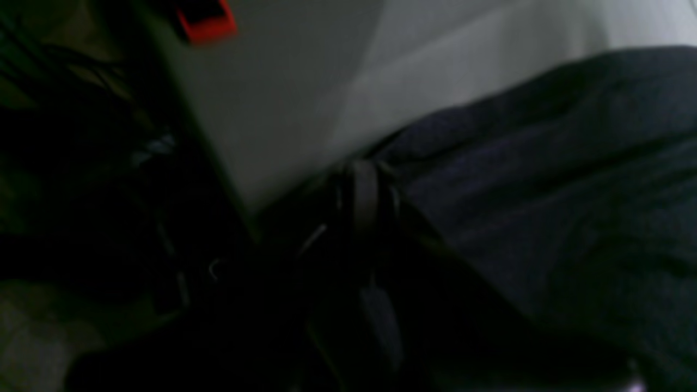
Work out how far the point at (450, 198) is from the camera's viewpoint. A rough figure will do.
It's 0.20 m away.
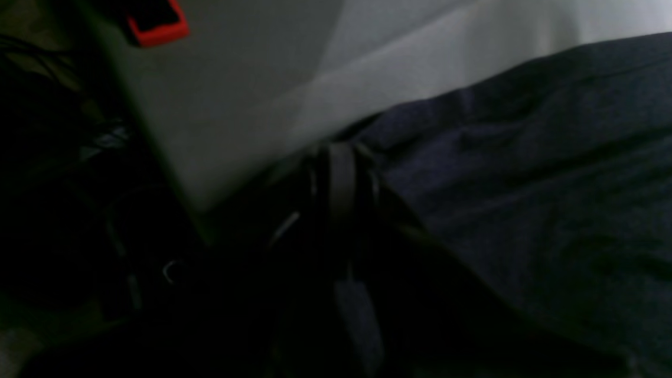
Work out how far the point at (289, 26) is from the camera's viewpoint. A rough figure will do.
It's 0.20 m away.
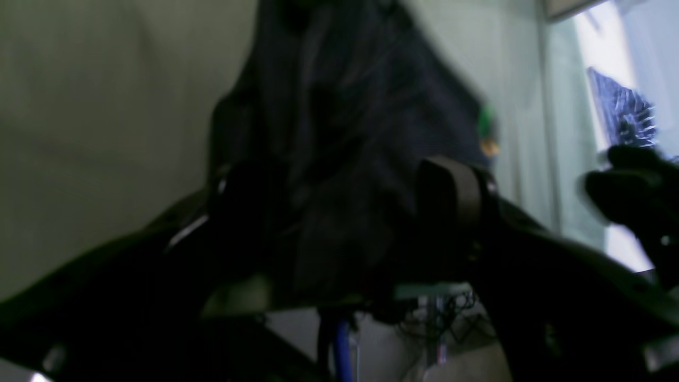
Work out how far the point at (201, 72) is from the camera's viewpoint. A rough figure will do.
It's 0.16 m away.
